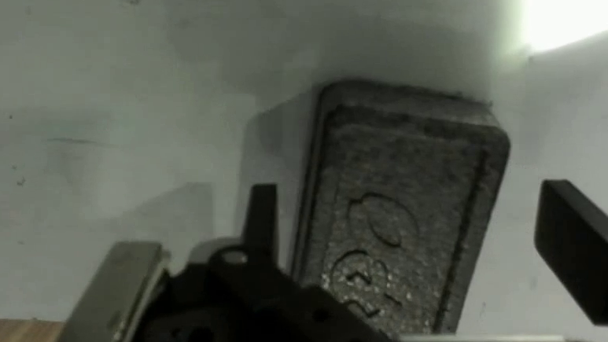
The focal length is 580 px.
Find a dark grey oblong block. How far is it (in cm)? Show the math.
Location: (407, 160)
Opposite edges: (304, 188), (486, 229)
Apparent span = √((486 - 304)² + (229 - 188)²) = 187 px
Real span ≈ 4.9 cm
Distance from the camera = focal length · real span / apparent span = 580 · 4.9 / 187 = 15.2 cm
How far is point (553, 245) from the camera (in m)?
0.157
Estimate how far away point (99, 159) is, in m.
0.186
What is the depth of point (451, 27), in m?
0.164
